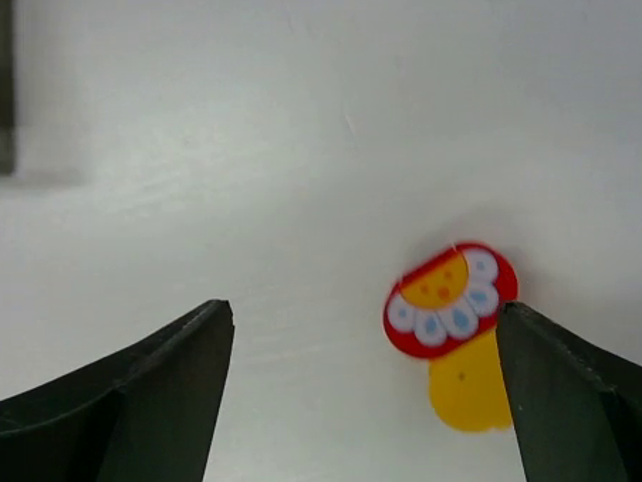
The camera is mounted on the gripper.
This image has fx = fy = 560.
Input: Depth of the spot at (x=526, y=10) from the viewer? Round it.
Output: roughly 26 cm
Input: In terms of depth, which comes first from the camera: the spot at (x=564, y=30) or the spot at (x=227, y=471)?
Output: the spot at (x=564, y=30)
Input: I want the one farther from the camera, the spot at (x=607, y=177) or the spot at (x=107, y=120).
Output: the spot at (x=107, y=120)
